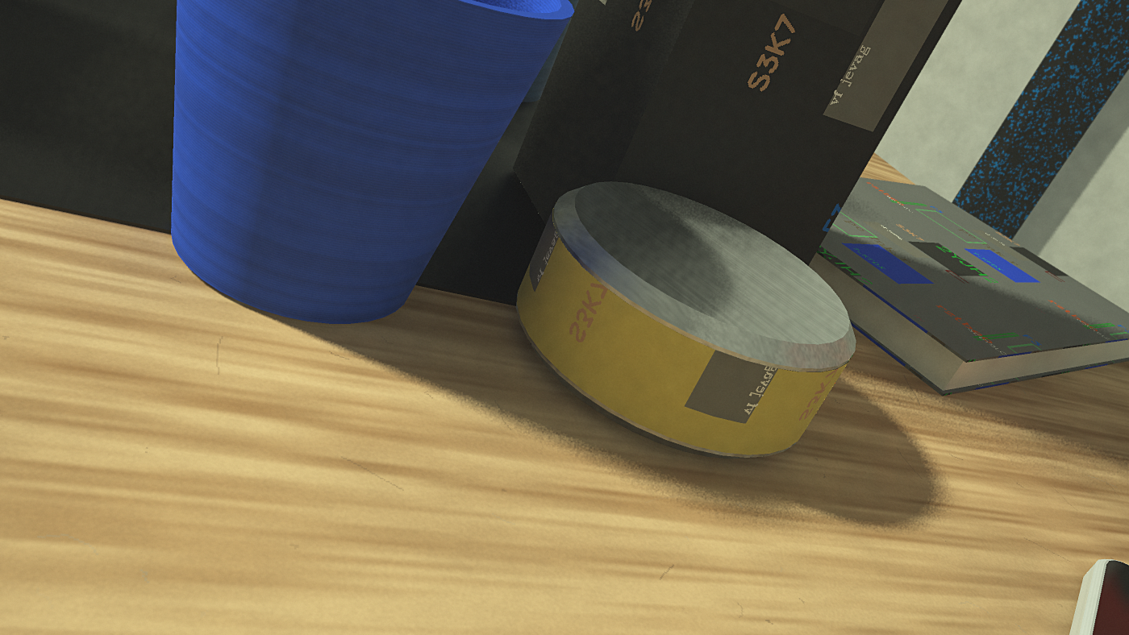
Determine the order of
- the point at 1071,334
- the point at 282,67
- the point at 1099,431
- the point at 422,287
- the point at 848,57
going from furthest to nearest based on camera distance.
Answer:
the point at 1071,334, the point at 1099,431, the point at 848,57, the point at 422,287, the point at 282,67

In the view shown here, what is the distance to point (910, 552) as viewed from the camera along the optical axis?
0.227 m

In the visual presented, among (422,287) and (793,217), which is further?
(793,217)

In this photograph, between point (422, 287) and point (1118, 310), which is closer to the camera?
point (422, 287)

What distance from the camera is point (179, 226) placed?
0.207m

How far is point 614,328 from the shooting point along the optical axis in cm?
21.2

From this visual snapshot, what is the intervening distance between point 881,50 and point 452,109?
150mm

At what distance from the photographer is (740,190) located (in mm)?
287

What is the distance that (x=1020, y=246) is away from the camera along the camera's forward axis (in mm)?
505

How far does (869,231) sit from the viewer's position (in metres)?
0.408

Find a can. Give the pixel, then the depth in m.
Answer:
(681,321), 0.206 m

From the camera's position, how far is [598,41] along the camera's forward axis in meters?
0.296

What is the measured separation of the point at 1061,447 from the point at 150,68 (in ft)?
1.070

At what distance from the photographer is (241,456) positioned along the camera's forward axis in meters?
0.167

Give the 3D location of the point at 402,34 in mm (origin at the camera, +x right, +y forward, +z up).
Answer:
(-29, 169, 51)

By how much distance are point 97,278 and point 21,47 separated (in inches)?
4.70

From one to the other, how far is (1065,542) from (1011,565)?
3.4 cm

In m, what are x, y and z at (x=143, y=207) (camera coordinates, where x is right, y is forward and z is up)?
(-0.100, 0.223, 0.026)
